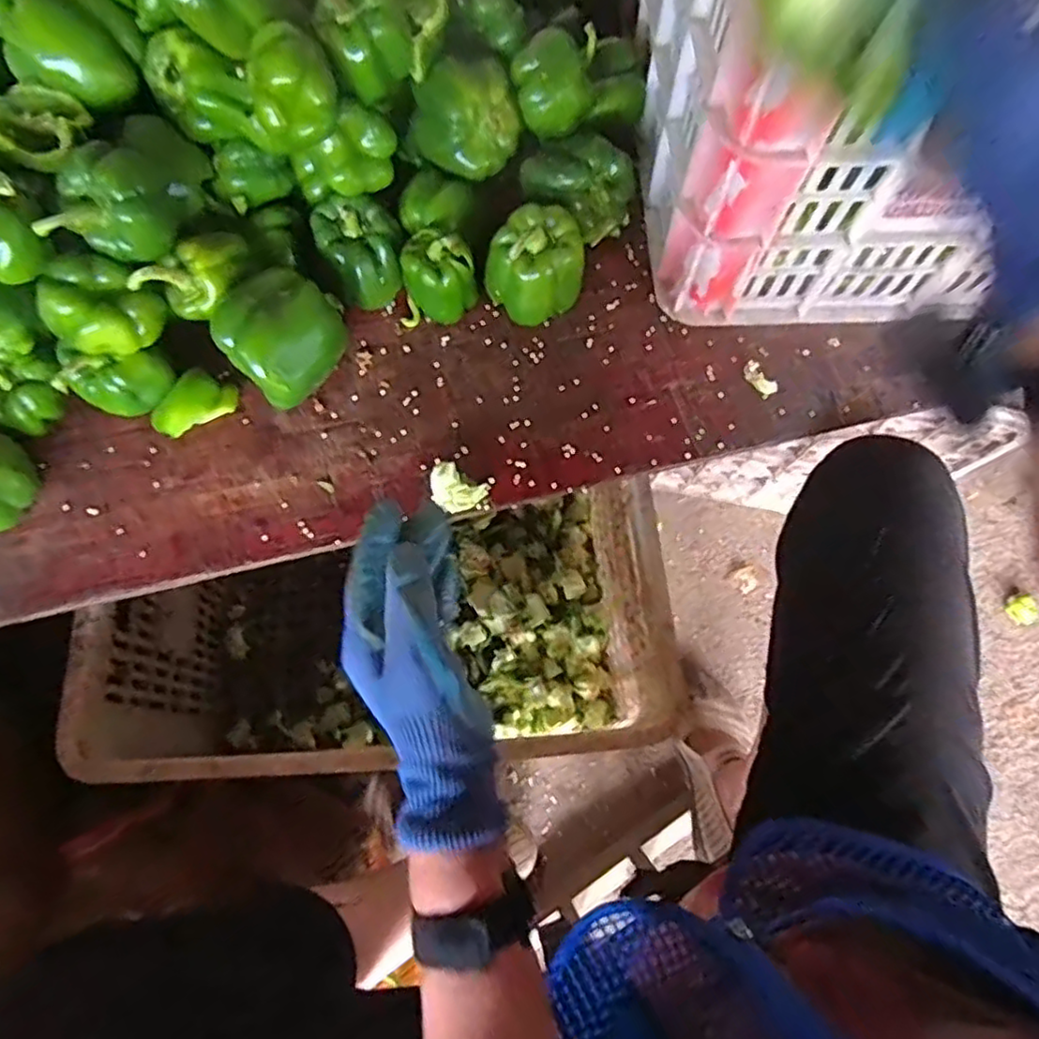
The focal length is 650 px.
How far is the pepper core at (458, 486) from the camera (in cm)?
52.8
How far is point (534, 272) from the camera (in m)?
0.525
